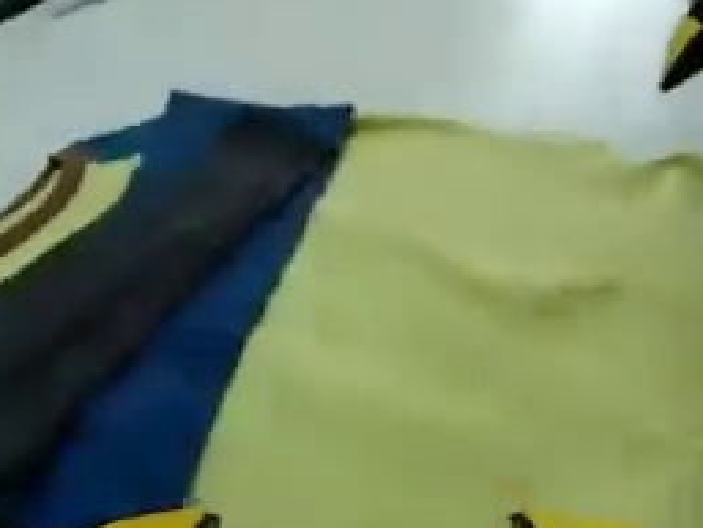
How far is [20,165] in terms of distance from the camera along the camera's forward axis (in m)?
0.397

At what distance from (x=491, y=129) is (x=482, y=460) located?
23.5 centimetres

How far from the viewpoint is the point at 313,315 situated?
246 mm

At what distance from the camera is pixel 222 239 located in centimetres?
28.3

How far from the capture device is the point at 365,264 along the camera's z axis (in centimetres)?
26.8

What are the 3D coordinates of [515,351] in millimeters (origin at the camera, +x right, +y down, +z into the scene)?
(63, 34, 217)

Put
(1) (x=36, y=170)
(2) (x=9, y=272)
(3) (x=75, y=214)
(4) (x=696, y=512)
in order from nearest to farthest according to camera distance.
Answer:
(4) (x=696, y=512), (2) (x=9, y=272), (3) (x=75, y=214), (1) (x=36, y=170)

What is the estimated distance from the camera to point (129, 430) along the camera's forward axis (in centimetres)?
20.1

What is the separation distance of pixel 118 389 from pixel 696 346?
234 mm

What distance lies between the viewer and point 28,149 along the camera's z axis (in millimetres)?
421

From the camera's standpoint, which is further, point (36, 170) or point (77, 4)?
point (77, 4)

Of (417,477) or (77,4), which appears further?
(77,4)

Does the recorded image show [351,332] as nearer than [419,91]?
Yes

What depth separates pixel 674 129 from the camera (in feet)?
1.131

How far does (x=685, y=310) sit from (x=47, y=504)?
26.3cm

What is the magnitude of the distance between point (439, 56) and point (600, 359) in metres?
0.338

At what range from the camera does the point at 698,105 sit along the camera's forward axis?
0.373 meters

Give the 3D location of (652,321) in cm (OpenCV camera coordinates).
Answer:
(12.5, 2.4, 21.8)

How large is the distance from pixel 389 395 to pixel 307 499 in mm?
51

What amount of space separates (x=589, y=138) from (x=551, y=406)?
0.700 feet

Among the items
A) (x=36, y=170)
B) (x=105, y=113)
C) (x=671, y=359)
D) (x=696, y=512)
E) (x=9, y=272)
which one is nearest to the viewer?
(x=696, y=512)

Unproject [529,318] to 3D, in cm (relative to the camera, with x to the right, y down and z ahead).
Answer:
(7.2, 2.2, 23.0)

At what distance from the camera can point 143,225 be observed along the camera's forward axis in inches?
11.89
